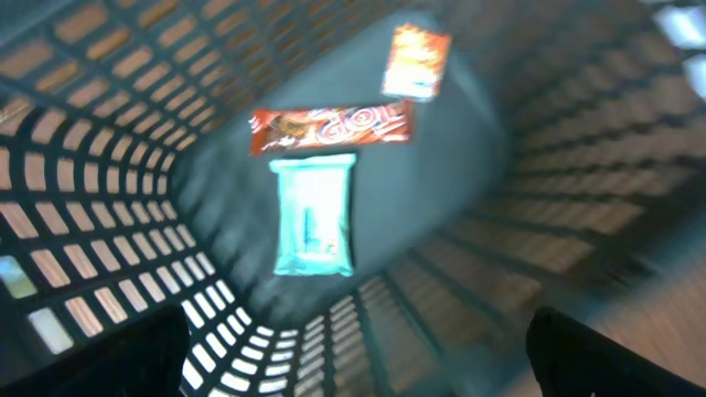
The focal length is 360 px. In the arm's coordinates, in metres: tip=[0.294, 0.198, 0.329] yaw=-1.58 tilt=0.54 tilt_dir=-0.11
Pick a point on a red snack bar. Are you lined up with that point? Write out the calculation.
Red snack bar: at (288, 130)
Where the gripper would land: (336, 251)
Offset right in the picture ≈ -0.054 m
Offset up in the picture ≈ 0.130 m
Picture right, in the arm's axes = (cos(yaw), sin(yaw)) = (cos(-1.58), sin(-1.58)) = (-0.009, -1.000)
Picture up, in the arm's axes = (-sin(yaw), cos(yaw)) = (1.000, -0.009)
Move = offset right × picture right + offset up × picture up = -0.054 × (-0.009, -1.000) + 0.130 × (1.000, -0.009) = (0.130, 0.053) m
New position = tip + move = (0.294, 0.198) + (0.130, 0.053) = (0.424, 0.251) m
Length of the move = √(0.130² + 0.053²) = 0.140 m
Lined up (within 0.02 m)? 0.140 ≥ 0.02, so no
